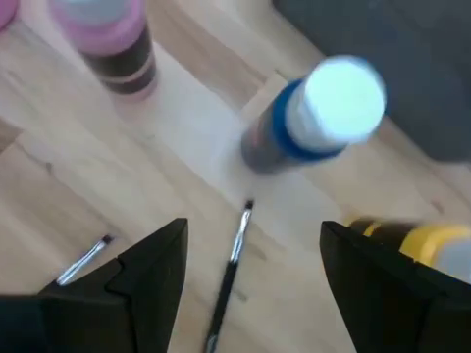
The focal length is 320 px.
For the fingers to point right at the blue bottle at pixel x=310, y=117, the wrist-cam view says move up.
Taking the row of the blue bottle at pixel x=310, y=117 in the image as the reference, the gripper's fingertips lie below it.
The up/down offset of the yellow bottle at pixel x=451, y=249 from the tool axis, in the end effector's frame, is 14 millimeters down.
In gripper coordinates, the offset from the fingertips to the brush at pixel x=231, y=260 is 8 millimeters left, 58 millimeters down and 66 millimeters forward.
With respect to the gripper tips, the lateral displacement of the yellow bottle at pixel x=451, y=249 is 77 millimeters right.
